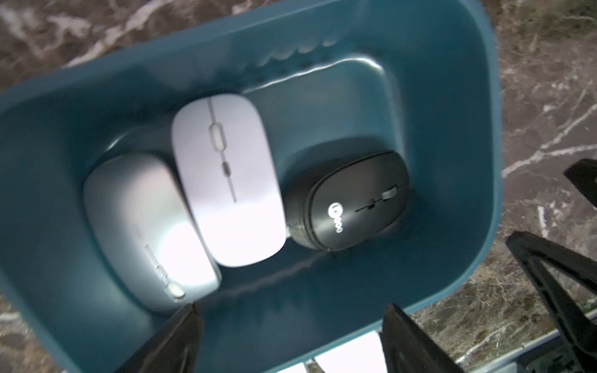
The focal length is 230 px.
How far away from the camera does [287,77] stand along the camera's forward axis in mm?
152

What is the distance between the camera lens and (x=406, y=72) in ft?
0.502

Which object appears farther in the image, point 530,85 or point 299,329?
point 530,85

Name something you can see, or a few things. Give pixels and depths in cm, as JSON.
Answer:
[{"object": "storage box", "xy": [464, 143], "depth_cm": 13.4}]

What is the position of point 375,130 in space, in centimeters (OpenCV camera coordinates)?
(5.7, -3.9, 17.2)

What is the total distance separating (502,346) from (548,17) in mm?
312

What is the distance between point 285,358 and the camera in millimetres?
136

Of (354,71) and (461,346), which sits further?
(461,346)

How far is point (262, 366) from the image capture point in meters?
0.135

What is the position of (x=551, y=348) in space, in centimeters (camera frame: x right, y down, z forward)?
(29.8, 17.8, 27.6)

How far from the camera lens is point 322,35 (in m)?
0.123

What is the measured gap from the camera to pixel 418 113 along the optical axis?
0.515 ft

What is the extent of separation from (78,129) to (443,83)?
201mm

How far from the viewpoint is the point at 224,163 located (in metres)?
0.135

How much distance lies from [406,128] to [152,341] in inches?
7.22

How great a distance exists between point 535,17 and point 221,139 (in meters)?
0.253

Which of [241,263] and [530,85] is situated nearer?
[241,263]

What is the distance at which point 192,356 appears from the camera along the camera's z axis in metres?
0.083
